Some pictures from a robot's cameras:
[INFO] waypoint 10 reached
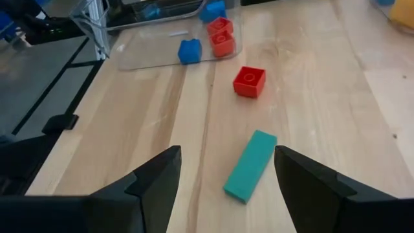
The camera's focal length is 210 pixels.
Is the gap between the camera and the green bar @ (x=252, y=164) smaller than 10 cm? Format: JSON {"estimate": false}
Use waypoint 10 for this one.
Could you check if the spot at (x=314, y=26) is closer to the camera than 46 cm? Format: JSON {"estimate": true}
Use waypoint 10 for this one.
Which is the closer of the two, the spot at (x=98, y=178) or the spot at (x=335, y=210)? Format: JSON {"estimate": "spot at (x=335, y=210)"}
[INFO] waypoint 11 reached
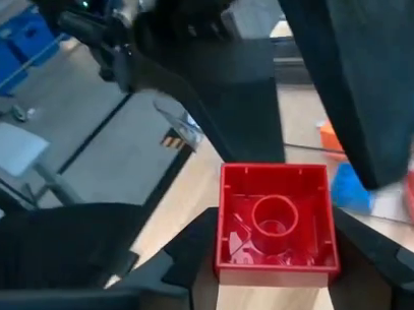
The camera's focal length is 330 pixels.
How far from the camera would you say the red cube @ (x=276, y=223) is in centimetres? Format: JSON {"estimate_cm": 9.5}
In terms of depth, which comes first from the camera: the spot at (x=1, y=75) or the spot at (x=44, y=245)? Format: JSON {"estimate": "spot at (x=44, y=245)"}
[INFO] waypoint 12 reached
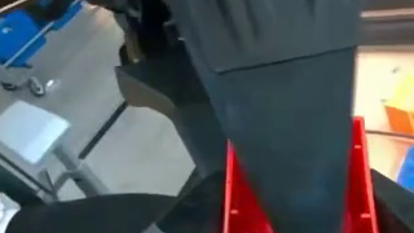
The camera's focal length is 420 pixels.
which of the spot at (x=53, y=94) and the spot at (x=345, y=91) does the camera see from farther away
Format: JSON {"estimate": "spot at (x=53, y=94)"}
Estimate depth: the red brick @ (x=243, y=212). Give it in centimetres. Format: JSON {"estimate_cm": 9.0}
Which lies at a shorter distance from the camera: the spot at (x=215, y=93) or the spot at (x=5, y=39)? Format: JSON {"estimate": "spot at (x=215, y=93)"}
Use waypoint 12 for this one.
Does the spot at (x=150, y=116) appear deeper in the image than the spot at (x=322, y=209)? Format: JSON {"estimate": true}
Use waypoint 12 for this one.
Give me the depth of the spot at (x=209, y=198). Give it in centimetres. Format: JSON {"estimate_cm": 8.8}
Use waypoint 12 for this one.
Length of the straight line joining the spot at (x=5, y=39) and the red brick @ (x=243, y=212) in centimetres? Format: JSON {"estimate_cm": 310.6}
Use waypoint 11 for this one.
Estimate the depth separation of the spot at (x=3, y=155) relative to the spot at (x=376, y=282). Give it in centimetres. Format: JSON {"estimate_cm": 67.1}
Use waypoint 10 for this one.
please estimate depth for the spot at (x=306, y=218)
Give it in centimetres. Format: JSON {"estimate_cm": 7.8}
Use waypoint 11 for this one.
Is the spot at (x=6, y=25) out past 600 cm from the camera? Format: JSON {"estimate": false}
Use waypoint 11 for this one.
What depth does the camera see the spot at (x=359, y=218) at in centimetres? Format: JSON {"estimate_cm": 25.3}
